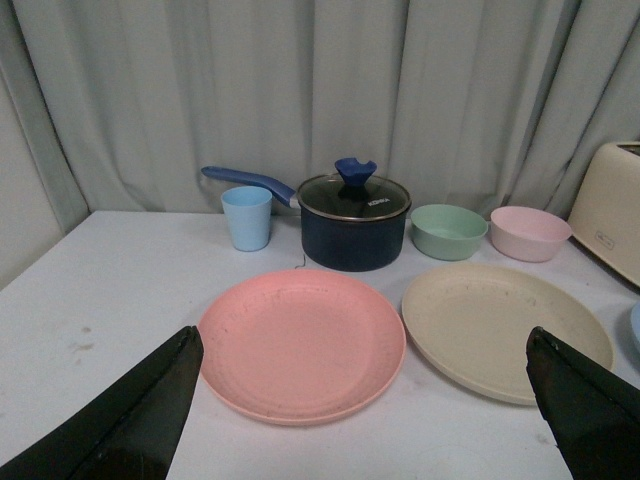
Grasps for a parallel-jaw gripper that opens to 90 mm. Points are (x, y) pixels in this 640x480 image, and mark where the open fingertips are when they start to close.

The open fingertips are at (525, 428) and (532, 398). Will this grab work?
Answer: No

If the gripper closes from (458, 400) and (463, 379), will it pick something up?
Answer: Yes

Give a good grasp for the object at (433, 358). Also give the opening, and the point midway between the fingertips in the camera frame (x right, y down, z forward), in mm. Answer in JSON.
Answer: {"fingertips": [[468, 401], [479, 374]], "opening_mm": 38, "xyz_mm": [154, 141, 396]}

